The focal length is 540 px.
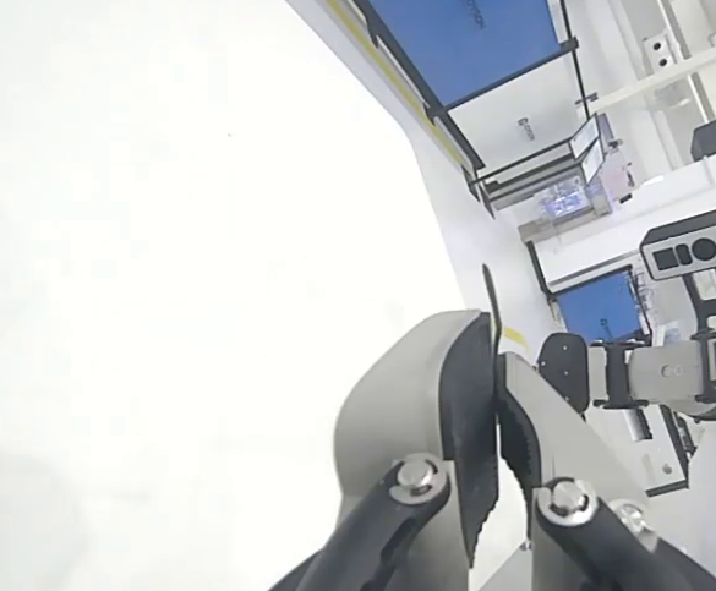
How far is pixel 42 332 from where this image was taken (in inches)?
9.28

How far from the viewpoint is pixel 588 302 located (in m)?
3.635

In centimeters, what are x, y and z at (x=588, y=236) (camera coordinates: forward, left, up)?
(339.5, -156.6, 39.1)

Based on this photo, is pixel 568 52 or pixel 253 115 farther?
pixel 568 52

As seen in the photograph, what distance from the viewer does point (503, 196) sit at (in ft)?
11.111

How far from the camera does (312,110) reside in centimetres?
52.3

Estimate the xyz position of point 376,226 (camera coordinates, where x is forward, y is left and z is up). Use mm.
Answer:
(562, -28, 67)

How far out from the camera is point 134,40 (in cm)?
34.4

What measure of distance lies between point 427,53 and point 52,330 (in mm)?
2536

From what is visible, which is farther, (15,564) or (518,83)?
(518,83)

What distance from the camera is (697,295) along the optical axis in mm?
349

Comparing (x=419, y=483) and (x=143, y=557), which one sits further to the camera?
(x=143, y=557)

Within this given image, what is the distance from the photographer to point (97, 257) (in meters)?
0.270

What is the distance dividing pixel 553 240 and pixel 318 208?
345.6cm

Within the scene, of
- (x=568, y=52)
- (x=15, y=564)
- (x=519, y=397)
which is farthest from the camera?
(x=568, y=52)

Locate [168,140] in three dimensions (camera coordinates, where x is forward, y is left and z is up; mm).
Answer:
(340, 95, 83)

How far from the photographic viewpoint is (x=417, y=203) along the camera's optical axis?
2.326 feet

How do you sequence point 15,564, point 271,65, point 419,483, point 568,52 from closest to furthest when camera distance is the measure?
point 419,483, point 15,564, point 271,65, point 568,52

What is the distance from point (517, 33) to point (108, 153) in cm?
251.0

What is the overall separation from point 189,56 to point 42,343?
0.225 metres

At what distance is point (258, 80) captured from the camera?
1.492 ft

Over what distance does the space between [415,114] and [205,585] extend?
111.91 inches

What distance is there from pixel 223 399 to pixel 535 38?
2.594 m
